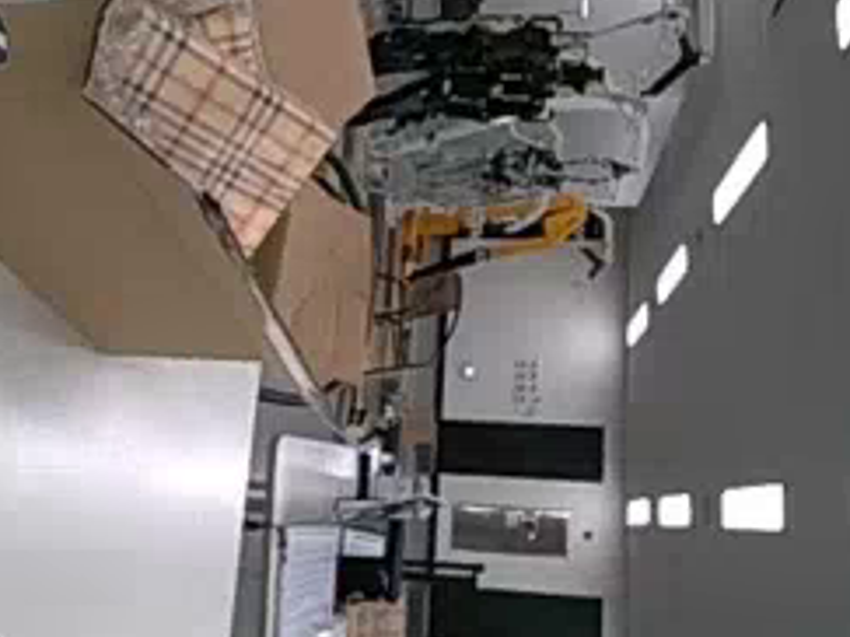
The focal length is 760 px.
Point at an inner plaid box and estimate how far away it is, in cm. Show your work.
Pixel: (232, 134)
Opposite edges: (161, 154), (232, 59)
Span in the image = √((232 − 161)² + (154 − 59)²) = 119 px
Physical span ≈ 4.9 cm
Depth = focal length × physical span / span in the image = 760 × 4.9 / 119 = 31.3 cm
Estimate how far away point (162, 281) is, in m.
0.409
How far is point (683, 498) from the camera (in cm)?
699.6
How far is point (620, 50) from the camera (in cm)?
646.7
